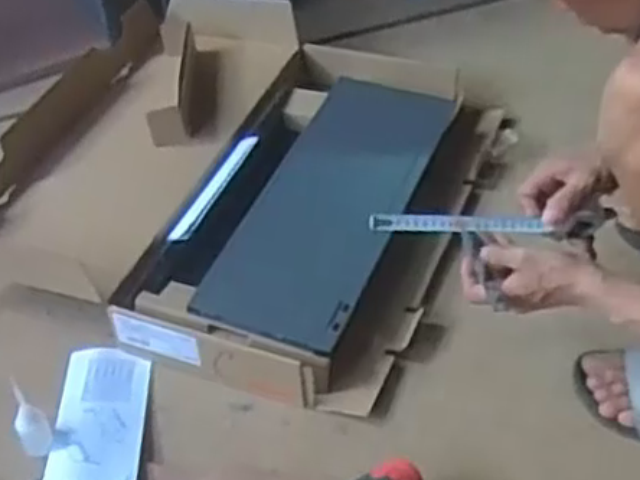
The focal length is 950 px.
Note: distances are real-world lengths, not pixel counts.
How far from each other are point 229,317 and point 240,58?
54.1cm

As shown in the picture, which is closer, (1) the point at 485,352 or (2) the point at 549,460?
(2) the point at 549,460

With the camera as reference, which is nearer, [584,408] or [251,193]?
[584,408]

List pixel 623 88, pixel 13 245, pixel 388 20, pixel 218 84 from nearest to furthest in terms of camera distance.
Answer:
pixel 623 88
pixel 13 245
pixel 218 84
pixel 388 20

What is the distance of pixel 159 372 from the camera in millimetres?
1101

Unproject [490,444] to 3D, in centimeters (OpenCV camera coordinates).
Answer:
(18.1, 21.8, 101.5)

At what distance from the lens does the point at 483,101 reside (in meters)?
1.462

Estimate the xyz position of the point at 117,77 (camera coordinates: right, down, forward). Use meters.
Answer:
(-0.310, -0.249, 1.450)

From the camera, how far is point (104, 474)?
3.242 ft

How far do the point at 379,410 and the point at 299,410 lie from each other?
0.089 metres

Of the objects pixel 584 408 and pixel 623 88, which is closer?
pixel 623 88

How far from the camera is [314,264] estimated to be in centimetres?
113.1

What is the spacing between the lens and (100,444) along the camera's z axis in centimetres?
101.9

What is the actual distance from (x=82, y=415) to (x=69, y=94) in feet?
1.689

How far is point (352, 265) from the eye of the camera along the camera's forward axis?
1.128m

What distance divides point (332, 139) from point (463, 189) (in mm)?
191

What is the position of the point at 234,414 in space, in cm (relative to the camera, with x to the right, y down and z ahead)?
(-9.6, 19.5, 105.3)

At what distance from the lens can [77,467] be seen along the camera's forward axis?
99.2 cm

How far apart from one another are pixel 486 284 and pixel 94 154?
1.902 feet

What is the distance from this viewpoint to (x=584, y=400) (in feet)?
3.410

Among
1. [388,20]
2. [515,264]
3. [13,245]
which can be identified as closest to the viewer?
[515,264]

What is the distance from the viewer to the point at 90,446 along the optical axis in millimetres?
1015

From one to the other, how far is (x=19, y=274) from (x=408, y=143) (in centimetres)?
54.4
